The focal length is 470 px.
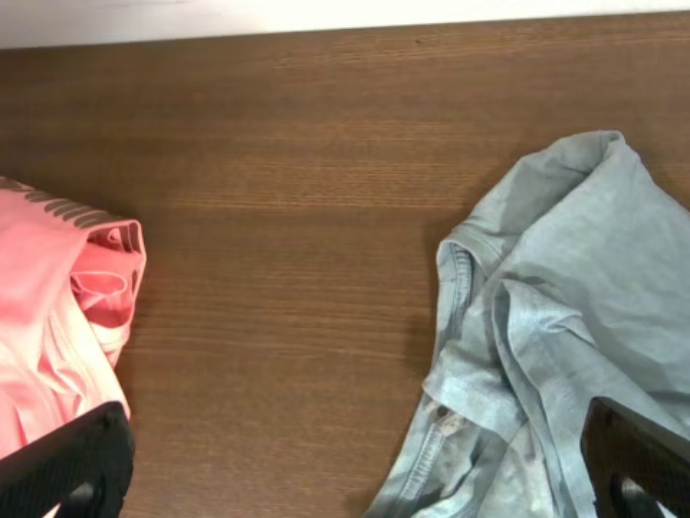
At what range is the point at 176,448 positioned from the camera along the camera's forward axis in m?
0.31

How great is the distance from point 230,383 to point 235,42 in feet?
0.87

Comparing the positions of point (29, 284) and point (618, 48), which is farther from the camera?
point (618, 48)

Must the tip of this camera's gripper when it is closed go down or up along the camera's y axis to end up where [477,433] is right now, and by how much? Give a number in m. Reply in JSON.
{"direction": "down", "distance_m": 0.070}

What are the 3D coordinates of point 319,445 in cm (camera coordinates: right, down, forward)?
(-1.6, 11.9, 29.8)

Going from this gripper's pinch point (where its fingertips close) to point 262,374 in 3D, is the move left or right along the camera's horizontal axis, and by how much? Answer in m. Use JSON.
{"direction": "left", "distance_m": 0.057}

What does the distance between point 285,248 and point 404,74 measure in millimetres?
157

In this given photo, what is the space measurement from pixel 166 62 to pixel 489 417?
35.8cm

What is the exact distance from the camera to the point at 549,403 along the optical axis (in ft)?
0.83

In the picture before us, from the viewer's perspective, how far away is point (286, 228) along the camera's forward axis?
1.096ft

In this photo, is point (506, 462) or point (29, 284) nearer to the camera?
point (506, 462)

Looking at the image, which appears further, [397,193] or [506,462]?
[397,193]

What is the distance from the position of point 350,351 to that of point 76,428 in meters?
0.23

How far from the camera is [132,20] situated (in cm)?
36.9

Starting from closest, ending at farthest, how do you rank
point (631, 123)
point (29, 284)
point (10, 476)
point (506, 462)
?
1. point (10, 476)
2. point (506, 462)
3. point (29, 284)
4. point (631, 123)

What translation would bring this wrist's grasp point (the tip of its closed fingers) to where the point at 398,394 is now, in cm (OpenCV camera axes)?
(3.2, 5.3, 20.2)

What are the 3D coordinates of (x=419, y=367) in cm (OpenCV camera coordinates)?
(4.8, 7.0, 29.9)

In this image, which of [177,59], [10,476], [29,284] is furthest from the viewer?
[177,59]

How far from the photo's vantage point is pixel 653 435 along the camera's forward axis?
7.3cm

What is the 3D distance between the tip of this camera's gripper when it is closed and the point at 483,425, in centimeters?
20.1

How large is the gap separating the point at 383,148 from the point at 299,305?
0.414 ft

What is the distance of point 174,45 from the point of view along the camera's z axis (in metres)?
0.38

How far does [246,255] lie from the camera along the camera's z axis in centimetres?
33.4

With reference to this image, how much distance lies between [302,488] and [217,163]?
0.23 meters

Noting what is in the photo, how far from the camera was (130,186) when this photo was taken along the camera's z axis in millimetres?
361

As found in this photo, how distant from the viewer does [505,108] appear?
328mm

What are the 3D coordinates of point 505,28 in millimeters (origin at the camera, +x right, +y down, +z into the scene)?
(119, -172, 342)
